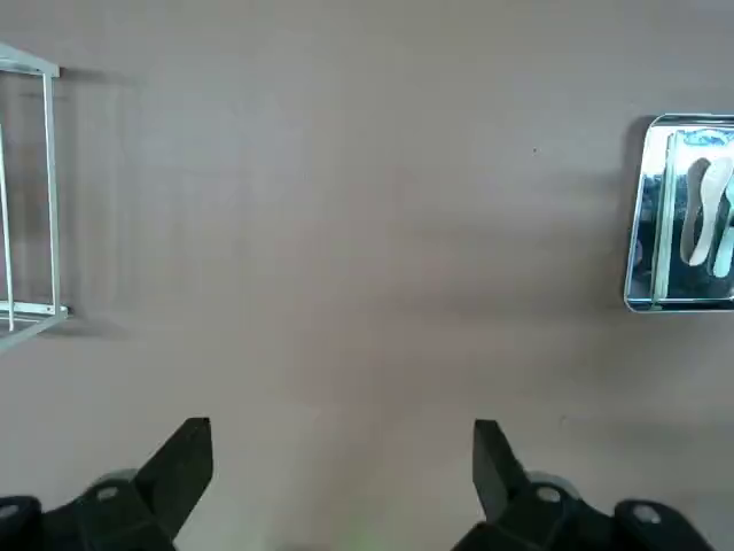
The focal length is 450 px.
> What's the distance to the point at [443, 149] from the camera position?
572 mm
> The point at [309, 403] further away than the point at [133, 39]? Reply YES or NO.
YES
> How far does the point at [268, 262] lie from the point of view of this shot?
591 mm
